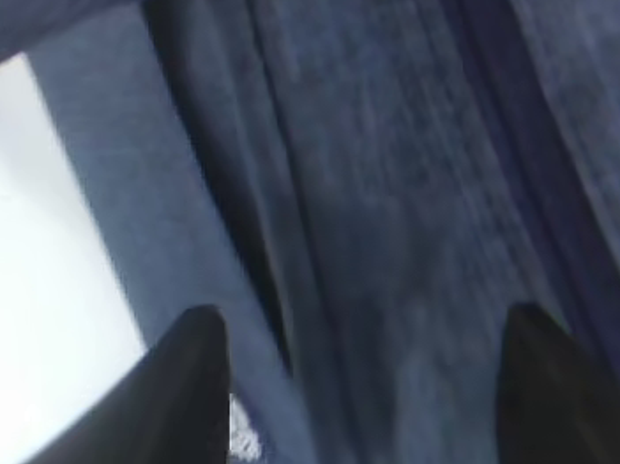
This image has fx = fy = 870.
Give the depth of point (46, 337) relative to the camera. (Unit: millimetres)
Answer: I'd estimate 282 millimetres.
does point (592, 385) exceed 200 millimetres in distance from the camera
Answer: no
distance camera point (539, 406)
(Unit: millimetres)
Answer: 99 millimetres from the camera.
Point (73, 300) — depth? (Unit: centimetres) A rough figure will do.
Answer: Estimated at 28 centimetres.
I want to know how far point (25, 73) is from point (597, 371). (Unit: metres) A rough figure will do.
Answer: It comes to 0.22 metres.
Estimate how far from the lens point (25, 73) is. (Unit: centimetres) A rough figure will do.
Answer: Point (25, 73) sits about 27 centimetres away.
